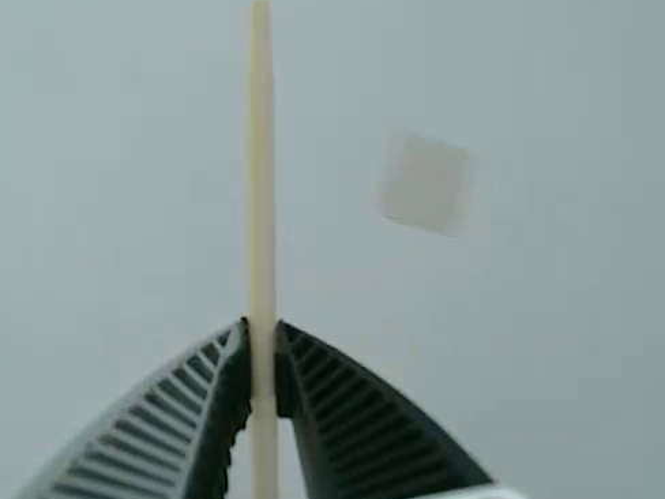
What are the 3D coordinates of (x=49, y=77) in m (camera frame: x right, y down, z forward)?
(-0.135, -0.082, 0.289)

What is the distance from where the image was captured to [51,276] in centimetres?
30.6

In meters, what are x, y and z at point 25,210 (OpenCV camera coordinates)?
(-0.150, -0.019, 0.298)

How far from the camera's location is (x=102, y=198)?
30.5 cm

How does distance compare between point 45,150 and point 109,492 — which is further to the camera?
point 45,150

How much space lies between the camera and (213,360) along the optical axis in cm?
11.3

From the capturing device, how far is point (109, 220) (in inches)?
12.11

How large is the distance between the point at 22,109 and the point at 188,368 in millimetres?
238

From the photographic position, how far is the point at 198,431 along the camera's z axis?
9.3cm

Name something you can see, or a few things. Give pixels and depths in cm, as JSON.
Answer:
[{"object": "wooden chopstick", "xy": [259, 158], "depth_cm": 32.6}]

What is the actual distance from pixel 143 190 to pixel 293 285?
98 mm

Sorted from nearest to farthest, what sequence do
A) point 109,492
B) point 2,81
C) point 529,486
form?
point 109,492 < point 2,81 < point 529,486

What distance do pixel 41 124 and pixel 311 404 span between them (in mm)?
250

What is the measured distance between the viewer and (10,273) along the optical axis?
0.302 metres

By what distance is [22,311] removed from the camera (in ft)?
1.009

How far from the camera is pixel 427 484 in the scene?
0.285 feet
